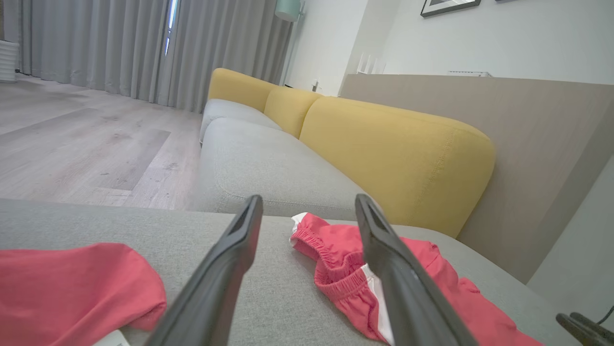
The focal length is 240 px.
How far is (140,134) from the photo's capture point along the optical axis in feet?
5.661

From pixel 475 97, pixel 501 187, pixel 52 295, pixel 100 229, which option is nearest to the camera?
pixel 52 295

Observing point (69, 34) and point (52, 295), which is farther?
point (69, 34)

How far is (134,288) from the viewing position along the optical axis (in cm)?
18.5

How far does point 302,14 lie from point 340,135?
2.626 metres

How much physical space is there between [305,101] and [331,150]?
633 millimetres

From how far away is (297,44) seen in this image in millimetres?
2966

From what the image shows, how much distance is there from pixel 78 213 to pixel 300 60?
2.912 metres

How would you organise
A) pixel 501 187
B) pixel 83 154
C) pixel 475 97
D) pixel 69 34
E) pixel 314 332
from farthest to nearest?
pixel 69 34
pixel 83 154
pixel 475 97
pixel 501 187
pixel 314 332

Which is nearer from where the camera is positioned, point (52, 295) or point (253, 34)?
point (52, 295)

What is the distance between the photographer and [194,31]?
2863 mm

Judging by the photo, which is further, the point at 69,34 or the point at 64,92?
the point at 69,34

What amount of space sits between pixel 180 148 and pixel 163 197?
766mm

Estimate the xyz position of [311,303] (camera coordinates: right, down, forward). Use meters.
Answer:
(0.005, 0.128, 0.250)

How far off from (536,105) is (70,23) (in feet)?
13.198

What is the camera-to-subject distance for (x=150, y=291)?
0.187 metres

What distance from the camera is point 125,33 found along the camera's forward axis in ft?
8.567

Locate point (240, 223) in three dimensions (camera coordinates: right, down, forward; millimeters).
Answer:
(-26, 16, 90)

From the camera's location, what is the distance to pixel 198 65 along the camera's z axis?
302.2cm

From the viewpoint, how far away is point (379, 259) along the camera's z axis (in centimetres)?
8.1

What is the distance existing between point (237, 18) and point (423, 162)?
328.7 cm

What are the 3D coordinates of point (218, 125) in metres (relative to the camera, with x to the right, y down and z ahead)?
(-0.453, -0.296, 1.202)

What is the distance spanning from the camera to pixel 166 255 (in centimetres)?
25.5
